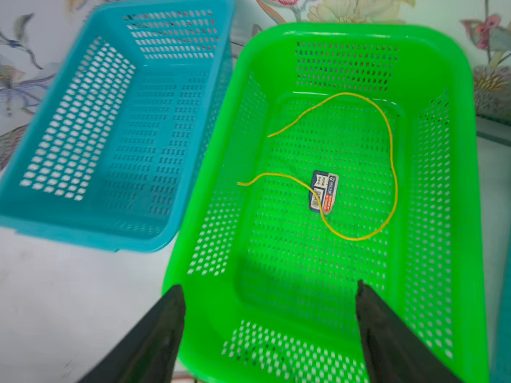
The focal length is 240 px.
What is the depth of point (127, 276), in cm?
34.0
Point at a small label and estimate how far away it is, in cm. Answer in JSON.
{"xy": [324, 192], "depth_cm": 32.1}
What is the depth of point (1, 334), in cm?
34.4
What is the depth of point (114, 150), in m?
0.42
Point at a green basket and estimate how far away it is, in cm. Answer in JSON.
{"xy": [344, 30], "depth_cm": 30.4}
